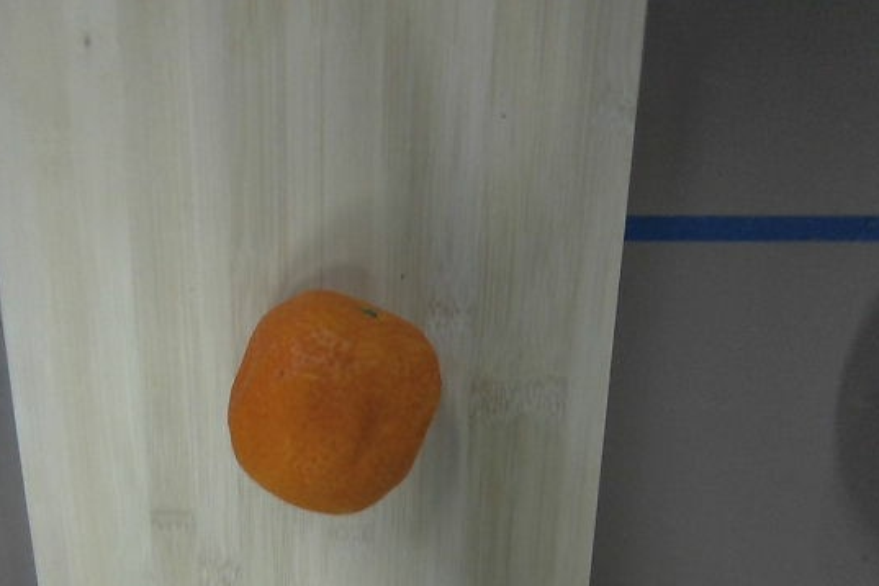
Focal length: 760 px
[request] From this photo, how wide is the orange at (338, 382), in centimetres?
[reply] 5.8
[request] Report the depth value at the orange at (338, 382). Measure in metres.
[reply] 0.210
